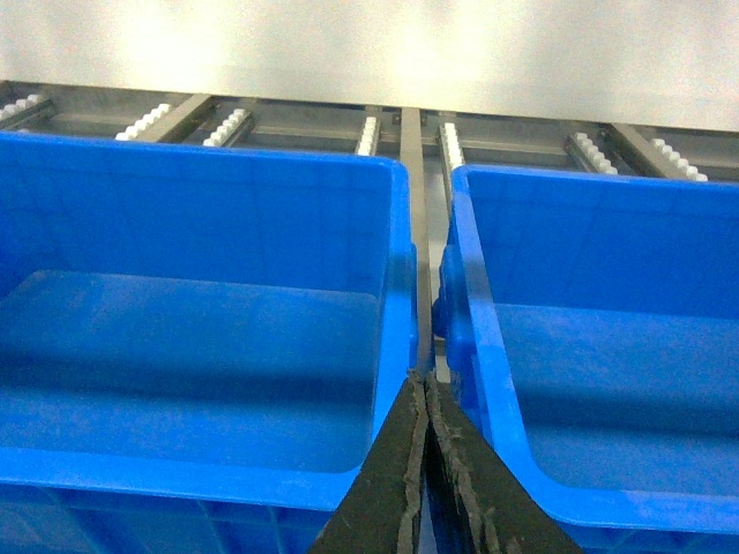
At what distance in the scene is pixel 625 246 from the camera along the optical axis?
0.456 metres

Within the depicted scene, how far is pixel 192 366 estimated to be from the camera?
432 mm

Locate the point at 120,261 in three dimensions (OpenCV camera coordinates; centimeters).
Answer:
(-27.9, -2.9, 50.3)

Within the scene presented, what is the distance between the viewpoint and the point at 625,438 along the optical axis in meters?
0.399

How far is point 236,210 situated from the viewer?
45.1 cm

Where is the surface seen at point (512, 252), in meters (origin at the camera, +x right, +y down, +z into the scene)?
(0.138, -0.036, 0.465)

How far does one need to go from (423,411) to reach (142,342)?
43.5cm

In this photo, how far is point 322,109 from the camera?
1.011m

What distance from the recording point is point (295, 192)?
1.421 ft

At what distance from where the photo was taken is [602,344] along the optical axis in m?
0.473

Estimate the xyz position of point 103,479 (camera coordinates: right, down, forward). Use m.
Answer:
(-0.103, 0.073, 0.174)

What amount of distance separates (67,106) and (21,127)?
0.382 feet

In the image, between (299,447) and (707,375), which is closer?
(299,447)

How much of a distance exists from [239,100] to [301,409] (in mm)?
841

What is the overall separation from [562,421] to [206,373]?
32.6 centimetres

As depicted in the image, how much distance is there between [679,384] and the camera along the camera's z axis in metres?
0.442

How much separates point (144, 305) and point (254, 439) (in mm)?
208

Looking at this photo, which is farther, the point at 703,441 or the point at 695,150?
the point at 695,150

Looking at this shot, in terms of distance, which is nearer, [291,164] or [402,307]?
[402,307]

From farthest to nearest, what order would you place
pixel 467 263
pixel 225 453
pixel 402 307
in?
pixel 225 453 > pixel 467 263 > pixel 402 307

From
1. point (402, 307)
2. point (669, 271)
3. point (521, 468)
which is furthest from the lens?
point (669, 271)

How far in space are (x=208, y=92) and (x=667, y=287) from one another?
0.963 meters

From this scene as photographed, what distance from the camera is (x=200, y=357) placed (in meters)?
0.440
